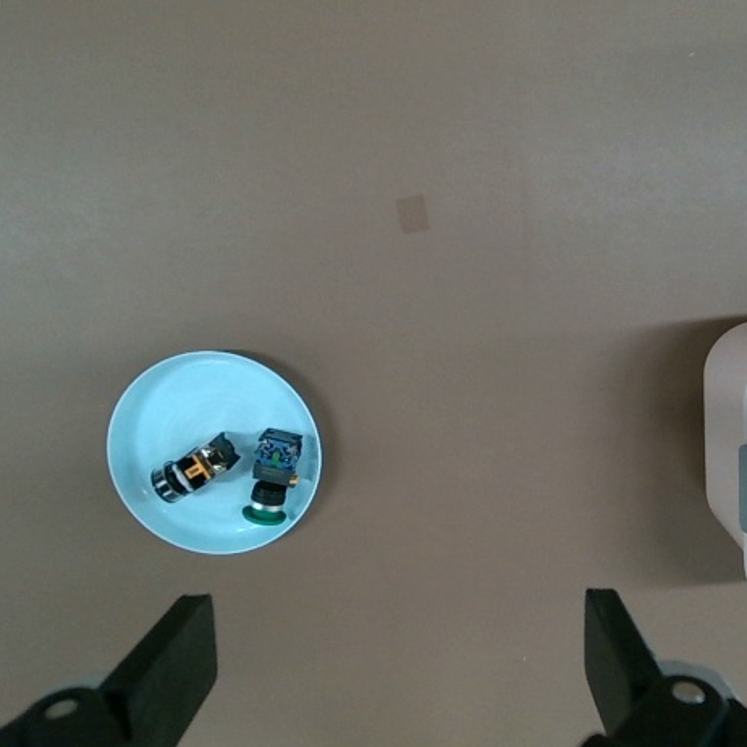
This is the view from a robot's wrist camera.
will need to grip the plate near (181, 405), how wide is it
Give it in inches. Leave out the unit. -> 7.3
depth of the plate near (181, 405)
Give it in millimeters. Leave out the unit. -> 549
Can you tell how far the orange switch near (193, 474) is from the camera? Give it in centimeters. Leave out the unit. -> 52.5
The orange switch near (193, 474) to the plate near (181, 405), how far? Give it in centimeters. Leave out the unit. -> 6.5
